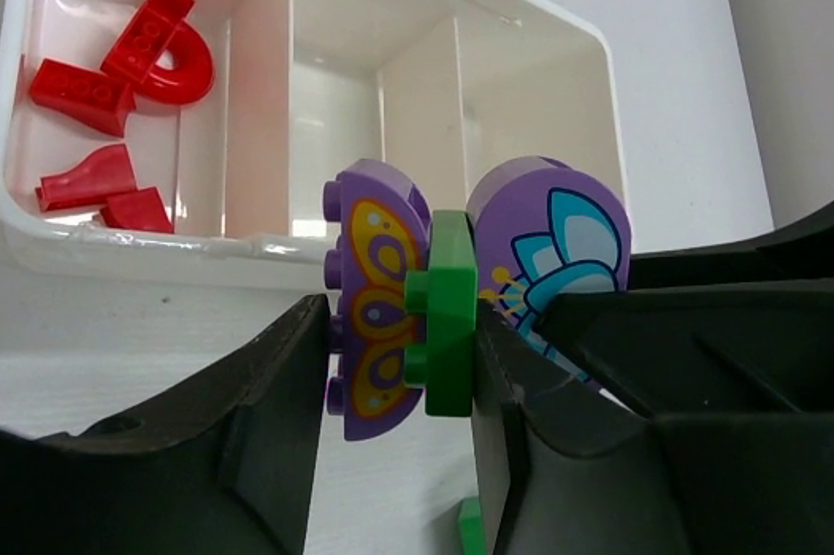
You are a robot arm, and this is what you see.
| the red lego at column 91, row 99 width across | 0.019 meters |
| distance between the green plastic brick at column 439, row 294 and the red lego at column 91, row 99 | 0.184 meters |
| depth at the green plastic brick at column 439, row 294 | 0.122 meters |
